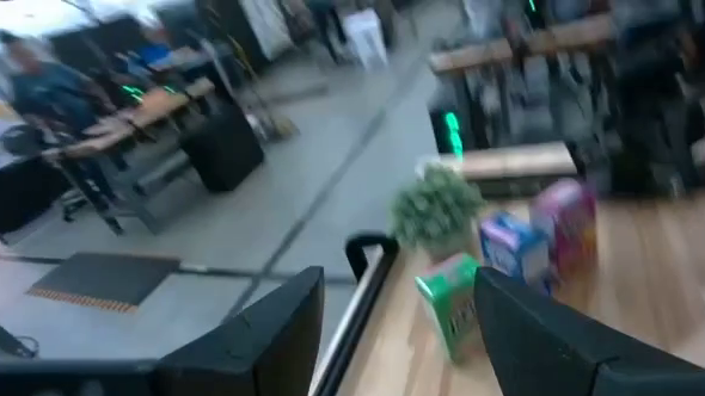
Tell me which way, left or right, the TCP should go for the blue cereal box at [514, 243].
right
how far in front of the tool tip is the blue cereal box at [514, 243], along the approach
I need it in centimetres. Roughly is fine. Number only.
31
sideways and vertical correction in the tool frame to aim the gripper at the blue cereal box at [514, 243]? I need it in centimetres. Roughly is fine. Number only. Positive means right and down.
(15, 12)
